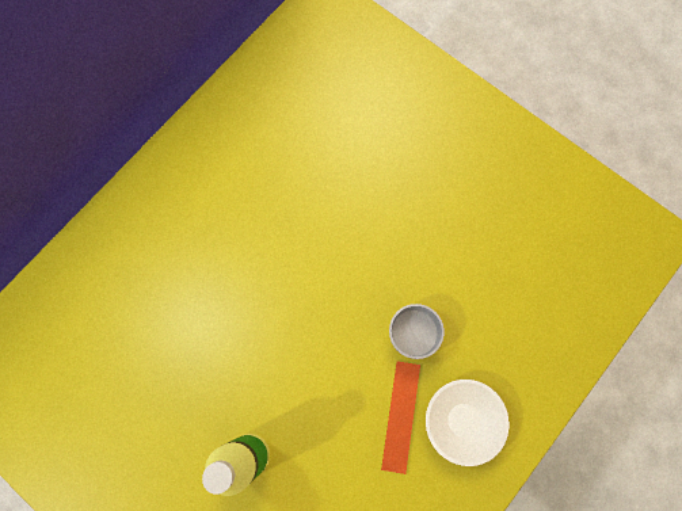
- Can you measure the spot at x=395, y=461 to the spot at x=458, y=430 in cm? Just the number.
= 9.1
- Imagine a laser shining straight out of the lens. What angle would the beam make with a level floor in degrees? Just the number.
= 77
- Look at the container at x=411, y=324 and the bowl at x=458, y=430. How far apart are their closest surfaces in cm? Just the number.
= 4.1
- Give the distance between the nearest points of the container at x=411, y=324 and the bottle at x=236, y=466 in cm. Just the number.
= 20.4
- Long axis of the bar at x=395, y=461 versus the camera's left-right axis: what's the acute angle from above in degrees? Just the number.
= 80
